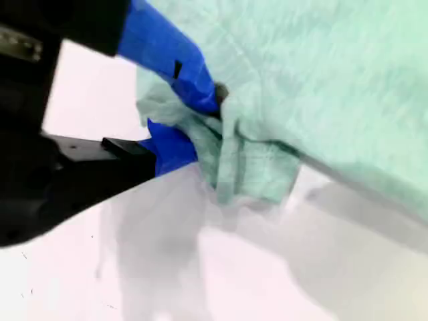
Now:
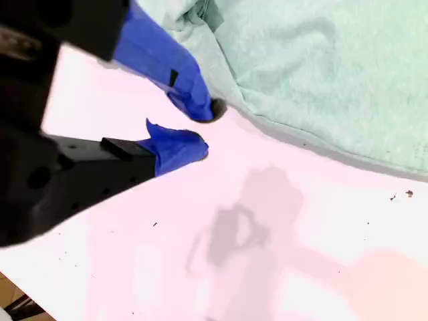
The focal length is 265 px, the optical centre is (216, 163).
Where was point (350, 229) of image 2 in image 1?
out of view
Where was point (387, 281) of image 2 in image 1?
out of view
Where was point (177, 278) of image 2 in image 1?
out of view
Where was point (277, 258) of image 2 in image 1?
out of view
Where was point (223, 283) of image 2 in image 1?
out of view
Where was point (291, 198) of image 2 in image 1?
out of view
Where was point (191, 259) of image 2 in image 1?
out of view
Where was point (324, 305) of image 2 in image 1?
out of view
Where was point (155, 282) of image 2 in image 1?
out of view
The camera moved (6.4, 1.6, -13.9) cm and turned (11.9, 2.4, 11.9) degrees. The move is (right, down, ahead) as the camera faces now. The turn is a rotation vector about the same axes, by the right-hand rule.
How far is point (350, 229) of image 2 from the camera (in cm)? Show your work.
Match in image 1: out of view, so can't triangulate
Depth by eye ~ 14.7 cm
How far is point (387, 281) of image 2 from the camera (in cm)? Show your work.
Match in image 1: out of view, so can't triangulate
Depth by eye ~ 13.5 cm
